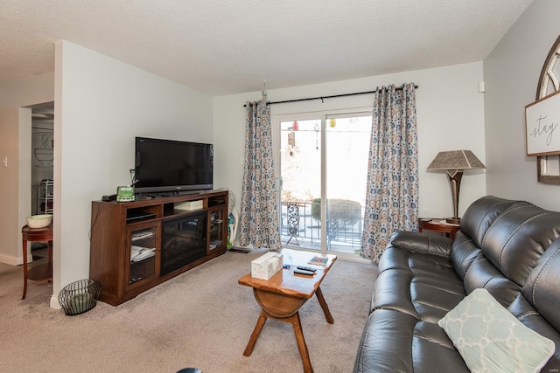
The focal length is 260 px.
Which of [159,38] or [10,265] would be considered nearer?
[159,38]

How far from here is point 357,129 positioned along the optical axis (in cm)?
365

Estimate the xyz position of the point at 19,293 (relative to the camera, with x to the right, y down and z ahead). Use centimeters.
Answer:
(-260, 107, 263)

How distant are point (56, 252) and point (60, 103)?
53.7 inches

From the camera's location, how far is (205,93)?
4.26 metres

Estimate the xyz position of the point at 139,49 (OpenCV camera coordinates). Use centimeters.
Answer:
(-140, -137, 264)

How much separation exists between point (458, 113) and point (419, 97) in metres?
0.48

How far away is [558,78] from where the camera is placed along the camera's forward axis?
1628 millimetres

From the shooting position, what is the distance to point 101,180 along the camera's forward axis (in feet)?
9.07

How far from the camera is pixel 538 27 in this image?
1.86 meters

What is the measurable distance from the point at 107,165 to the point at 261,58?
2019 millimetres

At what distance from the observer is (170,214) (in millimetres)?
2992

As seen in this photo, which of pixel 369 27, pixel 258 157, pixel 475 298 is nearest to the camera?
pixel 475 298

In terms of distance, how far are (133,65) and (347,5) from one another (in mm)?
2476

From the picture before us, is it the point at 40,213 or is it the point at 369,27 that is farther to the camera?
the point at 40,213

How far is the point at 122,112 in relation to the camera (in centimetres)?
295

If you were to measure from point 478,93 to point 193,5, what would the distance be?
10.1ft

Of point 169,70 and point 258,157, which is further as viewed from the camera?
point 258,157

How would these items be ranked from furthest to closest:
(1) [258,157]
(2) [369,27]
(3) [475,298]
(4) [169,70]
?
(1) [258,157] → (4) [169,70] → (2) [369,27] → (3) [475,298]

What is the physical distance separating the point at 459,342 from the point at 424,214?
2.41 m

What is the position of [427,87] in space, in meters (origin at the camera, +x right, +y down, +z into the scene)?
(1.78, -1.20, 3.20)

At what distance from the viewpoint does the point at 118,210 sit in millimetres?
2404

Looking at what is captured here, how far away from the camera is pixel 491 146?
2803 millimetres
